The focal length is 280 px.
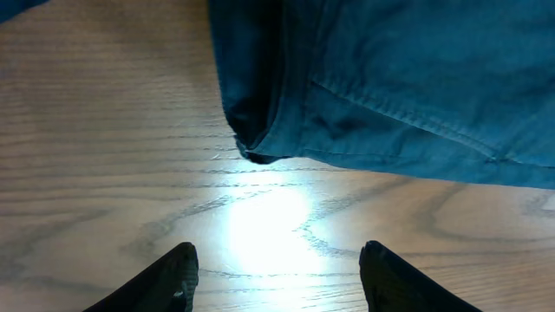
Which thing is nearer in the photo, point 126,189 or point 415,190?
point 126,189

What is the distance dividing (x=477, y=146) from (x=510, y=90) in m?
0.040

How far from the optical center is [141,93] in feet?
0.524

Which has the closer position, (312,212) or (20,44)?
(20,44)

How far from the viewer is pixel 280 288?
0.219 m

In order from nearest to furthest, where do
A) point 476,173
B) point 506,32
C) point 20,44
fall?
1. point 20,44
2. point 506,32
3. point 476,173

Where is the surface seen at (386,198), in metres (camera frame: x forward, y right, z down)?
(0.206, 0.078, 0.031)

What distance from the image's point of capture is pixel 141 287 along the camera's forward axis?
2.47 inches

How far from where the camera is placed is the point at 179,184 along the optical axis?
0.592 ft

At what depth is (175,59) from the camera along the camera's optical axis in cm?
15.6

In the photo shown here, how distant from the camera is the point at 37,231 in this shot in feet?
0.585

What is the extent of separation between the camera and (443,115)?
0.552 feet

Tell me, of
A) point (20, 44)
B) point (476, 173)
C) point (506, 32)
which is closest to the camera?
point (20, 44)

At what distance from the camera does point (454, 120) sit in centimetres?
17.0

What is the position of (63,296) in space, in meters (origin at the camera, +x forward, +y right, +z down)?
(0.196, -0.152, 0.099)

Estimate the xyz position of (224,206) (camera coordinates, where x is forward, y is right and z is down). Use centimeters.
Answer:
(19.0, -3.7, 3.4)

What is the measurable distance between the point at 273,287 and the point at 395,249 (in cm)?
10.1

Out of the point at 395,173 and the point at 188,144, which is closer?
the point at 188,144

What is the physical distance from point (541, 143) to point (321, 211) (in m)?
0.156

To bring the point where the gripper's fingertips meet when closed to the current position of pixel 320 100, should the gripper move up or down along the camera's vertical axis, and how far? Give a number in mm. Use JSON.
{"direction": "up", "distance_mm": 65}

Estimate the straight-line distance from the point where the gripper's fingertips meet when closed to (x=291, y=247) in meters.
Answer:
0.118

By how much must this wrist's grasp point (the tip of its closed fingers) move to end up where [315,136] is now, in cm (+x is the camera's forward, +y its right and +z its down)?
(5.5, 2.0, -4.4)

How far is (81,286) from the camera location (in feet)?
0.639

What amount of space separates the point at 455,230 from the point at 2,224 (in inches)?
12.55

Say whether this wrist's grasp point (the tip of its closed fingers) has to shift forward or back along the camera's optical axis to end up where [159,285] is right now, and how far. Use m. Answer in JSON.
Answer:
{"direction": "back", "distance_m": 0.029}

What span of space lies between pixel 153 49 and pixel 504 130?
0.219 metres

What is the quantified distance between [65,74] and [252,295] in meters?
0.191
